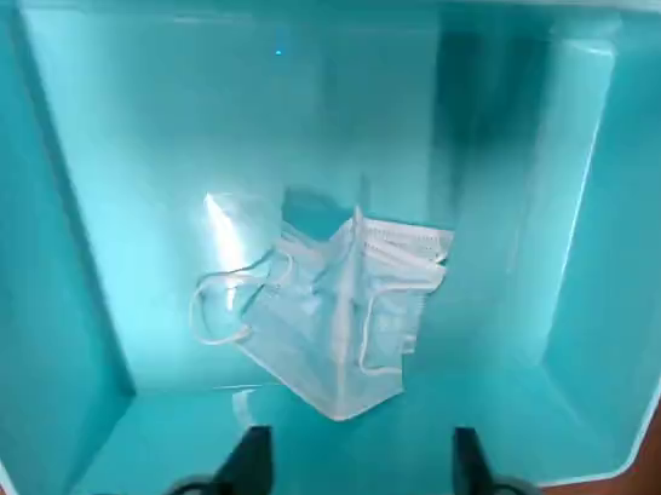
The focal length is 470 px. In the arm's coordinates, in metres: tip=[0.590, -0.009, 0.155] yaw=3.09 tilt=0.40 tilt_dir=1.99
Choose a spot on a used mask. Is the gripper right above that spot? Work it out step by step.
Used mask: pixel (345, 305)
Going straight down, the gripper lands at: (337, 291)
Gap right in the picture: about 0.003 m
Gap up in the picture: about -0.007 m
Picture right, in the arm's axes = (cos(yaw), sin(yaw)) = (cos(3.09), sin(3.09)) = (-0.999, 0.052)
Picture up, in the arm's axes = (-sin(yaw), cos(yaw)) = (-0.052, -0.999)
Move = gap right * picture right + gap up * picture up = 0.003 * (-0.999, 0.052) + (-0.007) * (-0.052, -0.999) = (-0.003, 0.007) m
New position = tip + move = (0.590, -0.009) + (-0.003, 0.007) = (0.587, -0.002) m
Length of the move = sqrt((-0.003)^2 + 0.007^2) = 0.008 m
Lined up (within 0.02 m)? 0.008 < 0.02, so yes
